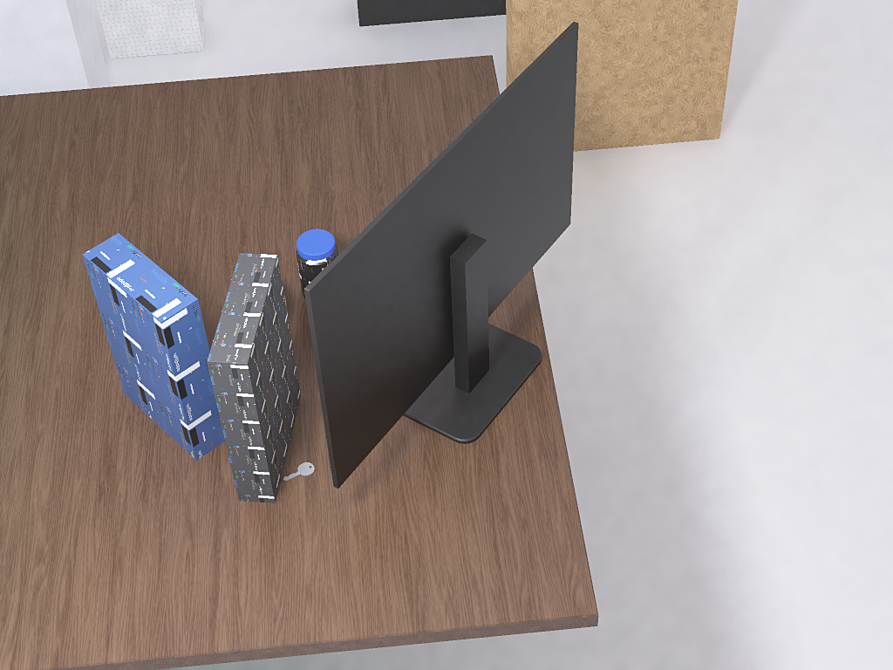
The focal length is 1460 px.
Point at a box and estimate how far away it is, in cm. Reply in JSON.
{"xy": [255, 377], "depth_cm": 189.4}
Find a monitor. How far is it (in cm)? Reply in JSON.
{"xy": [447, 274], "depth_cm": 200.6}
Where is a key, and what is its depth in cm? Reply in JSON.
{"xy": [302, 471], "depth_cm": 209.3}
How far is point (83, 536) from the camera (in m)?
2.033
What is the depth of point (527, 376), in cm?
219.5
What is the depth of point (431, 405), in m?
2.161
